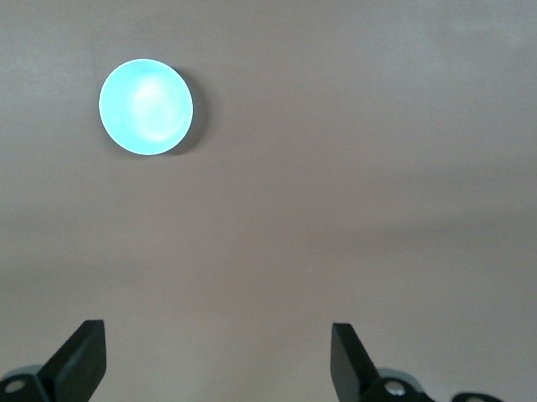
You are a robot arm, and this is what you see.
claw alignment to the blue bowl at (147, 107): left 12 cm and up 13 cm
